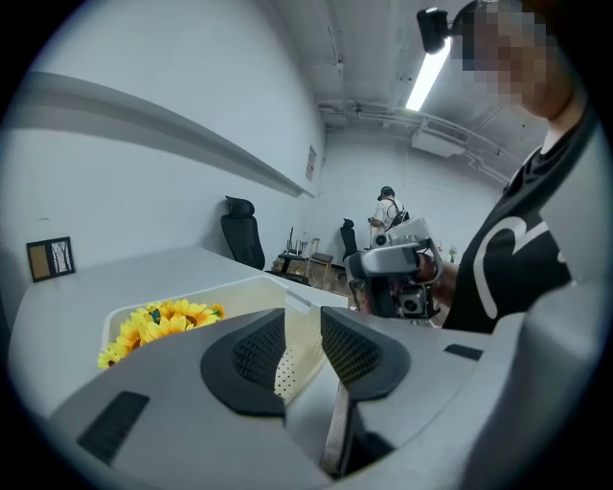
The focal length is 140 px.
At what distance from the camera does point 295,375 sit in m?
0.233

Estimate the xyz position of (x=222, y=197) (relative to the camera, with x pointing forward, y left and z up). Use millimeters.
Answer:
(997, 634, 334)

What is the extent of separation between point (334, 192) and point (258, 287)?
2.839 m

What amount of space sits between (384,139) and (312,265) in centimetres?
307.9

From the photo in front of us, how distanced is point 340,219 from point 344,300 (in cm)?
250.4

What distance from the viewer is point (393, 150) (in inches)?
95.98

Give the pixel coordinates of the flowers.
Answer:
(157, 326)

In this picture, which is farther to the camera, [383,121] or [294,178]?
[383,121]

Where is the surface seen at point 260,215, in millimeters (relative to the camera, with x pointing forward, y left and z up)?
(1517, 493, 275)

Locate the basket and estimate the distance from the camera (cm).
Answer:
(239, 297), 32.7 cm

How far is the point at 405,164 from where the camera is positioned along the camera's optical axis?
2.415m

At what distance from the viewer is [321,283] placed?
88.57 inches

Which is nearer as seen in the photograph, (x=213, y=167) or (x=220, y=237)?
(x=213, y=167)

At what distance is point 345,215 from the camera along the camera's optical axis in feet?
9.430

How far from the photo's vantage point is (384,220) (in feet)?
5.405

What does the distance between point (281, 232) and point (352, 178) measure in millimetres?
1873

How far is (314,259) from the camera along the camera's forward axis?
7.338 ft

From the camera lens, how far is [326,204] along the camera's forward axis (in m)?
2.941

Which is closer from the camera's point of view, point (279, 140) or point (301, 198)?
point (279, 140)
